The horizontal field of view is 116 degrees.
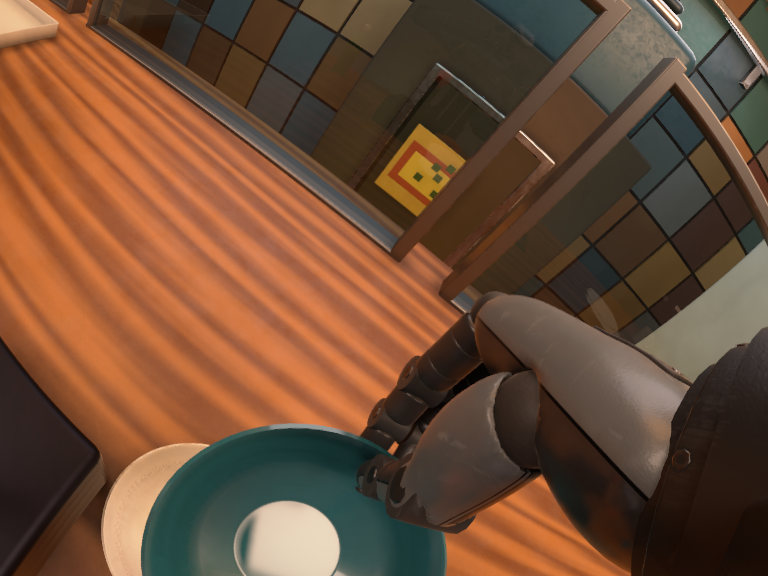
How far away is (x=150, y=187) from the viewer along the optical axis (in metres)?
0.49

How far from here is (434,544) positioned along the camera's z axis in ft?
0.50

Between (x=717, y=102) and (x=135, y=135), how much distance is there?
2829 mm

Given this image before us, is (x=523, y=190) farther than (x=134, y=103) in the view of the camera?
Yes

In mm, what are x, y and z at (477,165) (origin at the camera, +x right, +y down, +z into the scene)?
(156, -204, 599)

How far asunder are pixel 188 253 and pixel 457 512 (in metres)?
0.49

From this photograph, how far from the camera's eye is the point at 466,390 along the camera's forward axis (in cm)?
9.4

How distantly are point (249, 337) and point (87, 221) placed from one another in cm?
27.7

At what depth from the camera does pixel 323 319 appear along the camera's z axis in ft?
1.79

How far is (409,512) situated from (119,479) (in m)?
0.26

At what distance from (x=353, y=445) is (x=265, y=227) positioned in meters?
0.50

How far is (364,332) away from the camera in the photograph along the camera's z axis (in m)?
0.58

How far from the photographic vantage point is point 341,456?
0.17 m

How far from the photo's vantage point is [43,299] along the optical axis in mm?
305

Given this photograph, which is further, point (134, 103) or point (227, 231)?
point (134, 103)

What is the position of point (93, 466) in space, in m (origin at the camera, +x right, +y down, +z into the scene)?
(-0.206, 0.126, 0.194)

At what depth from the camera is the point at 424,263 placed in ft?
2.63

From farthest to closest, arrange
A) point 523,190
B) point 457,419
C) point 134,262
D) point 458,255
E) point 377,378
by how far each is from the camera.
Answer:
point 458,255
point 523,190
point 377,378
point 134,262
point 457,419

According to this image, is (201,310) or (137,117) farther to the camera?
(137,117)

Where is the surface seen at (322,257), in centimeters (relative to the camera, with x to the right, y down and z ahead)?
(-10.2, -5.1, 62.7)

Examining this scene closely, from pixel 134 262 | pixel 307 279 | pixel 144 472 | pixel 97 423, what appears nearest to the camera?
pixel 144 472

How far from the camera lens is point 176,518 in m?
0.13
